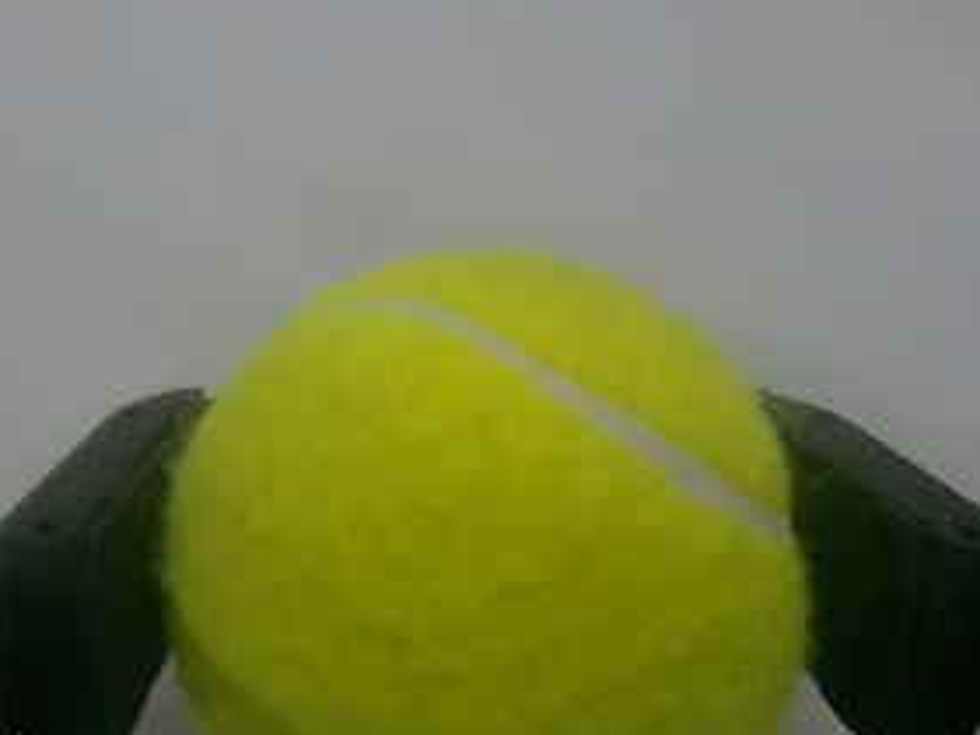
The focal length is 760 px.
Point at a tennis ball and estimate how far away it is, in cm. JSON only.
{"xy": [484, 582], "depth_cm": 6.1}
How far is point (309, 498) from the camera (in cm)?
6.6
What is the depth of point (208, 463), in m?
0.074
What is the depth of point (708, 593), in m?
0.064
